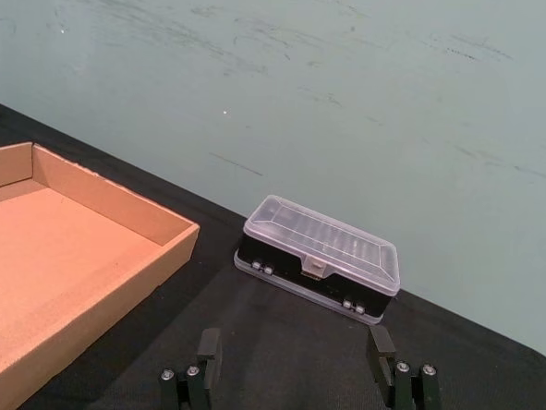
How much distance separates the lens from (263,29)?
24.49 inches

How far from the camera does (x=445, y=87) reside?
1.844 feet

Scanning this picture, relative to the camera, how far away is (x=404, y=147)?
23.99 inches

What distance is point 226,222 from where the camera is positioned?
428 millimetres

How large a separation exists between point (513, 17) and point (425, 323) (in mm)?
439

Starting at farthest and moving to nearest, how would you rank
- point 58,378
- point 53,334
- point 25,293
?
point 25,293
point 58,378
point 53,334

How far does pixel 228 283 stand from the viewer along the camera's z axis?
34.0 cm

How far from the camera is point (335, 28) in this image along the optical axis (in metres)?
0.58

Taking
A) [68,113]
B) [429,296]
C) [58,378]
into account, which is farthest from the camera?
[68,113]

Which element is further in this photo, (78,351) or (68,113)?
(68,113)

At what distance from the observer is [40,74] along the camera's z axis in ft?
2.63

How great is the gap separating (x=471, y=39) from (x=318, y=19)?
0.755ft

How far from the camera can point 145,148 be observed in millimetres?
777

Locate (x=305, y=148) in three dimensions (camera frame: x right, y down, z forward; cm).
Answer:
(5.9, -10.3, 66.6)

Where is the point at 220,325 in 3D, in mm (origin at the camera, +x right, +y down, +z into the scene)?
(-43, 98, 293)

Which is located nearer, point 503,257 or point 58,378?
point 58,378

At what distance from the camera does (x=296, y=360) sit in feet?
0.94

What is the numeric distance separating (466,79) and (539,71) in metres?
0.09

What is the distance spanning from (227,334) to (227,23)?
1.805 ft

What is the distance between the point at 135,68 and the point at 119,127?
133 mm

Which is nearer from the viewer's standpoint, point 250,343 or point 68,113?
point 250,343

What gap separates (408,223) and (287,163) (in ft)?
0.80

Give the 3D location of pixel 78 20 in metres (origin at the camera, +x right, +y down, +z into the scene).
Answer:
(-0.394, -0.373, 0.729)
